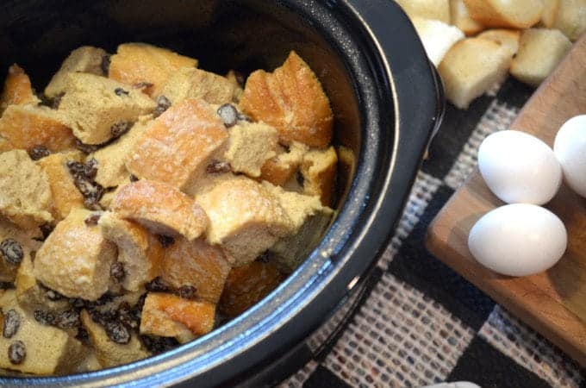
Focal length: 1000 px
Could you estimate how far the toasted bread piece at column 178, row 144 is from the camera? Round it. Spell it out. Forty-nine centimetres
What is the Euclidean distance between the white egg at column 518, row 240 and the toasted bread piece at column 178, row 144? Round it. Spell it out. Eighteen centimetres
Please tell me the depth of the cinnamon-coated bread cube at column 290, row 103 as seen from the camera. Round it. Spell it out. Fifty-three centimetres
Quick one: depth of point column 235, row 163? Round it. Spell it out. Fifty-one centimetres
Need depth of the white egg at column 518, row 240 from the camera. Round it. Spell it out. Fifty-three centimetres
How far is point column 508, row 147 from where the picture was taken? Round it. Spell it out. Fifty-five centimetres
